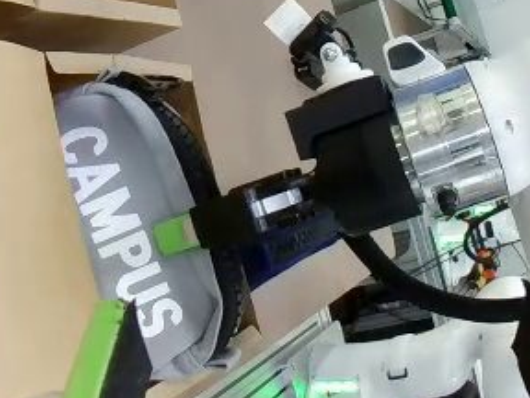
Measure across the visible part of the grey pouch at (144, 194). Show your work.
Real span ≈ 20.7 cm
Opposite edges: (112, 82), (195, 371)
Span in pixels = sqrt((195 - 112)^2 + (371 - 82)^2) = 301 px
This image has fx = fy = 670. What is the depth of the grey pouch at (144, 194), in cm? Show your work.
Distance = focal length * real span / span in pixels = 670 * 20.7 / 301 = 46.1 cm
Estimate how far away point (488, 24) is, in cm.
350.0
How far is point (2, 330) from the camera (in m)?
0.30
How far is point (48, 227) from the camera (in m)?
0.37
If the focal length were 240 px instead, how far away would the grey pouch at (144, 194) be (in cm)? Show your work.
Distance = focal length * real span / span in pixels = 240 * 20.7 / 301 = 16.5 cm
